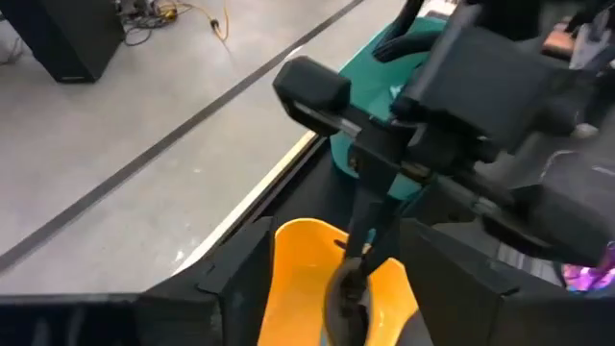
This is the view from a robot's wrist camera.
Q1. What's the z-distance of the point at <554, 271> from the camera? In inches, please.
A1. 14.0 in from the camera.

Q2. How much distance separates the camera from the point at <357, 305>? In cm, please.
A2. Depth: 18.9 cm.

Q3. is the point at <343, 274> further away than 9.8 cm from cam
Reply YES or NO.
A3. YES

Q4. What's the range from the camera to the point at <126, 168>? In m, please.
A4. I'd estimate 1.523 m.

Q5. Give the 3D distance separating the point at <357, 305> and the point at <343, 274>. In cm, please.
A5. Around 2.9 cm.

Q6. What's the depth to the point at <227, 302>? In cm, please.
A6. It's about 6.1 cm away.

